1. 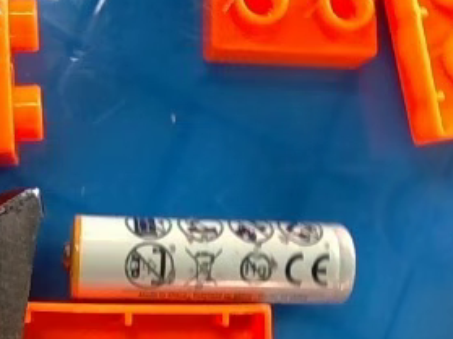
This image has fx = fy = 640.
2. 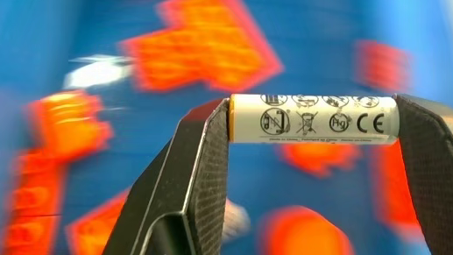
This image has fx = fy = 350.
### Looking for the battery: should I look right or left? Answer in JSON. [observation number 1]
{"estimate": "left"}

